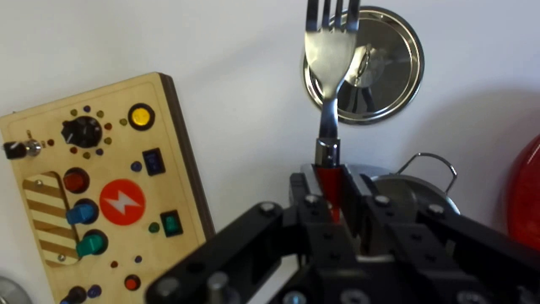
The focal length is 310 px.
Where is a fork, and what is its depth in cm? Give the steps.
Position in the image: (330, 40)
Edges: (321, 167), (332, 24)
Size in pixels = √((332 − 321)² + (167 − 24)²) = 143 px
Real size ≈ 7.4 cm
Distance from the camera = focal length × real size ÷ size in pixels = 310 × 7.4 ÷ 143 = 16.0 cm
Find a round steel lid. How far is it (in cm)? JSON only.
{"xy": [383, 77], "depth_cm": 26.3}
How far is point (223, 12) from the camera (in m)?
0.278
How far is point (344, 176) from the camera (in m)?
0.162
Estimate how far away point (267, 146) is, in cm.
28.2
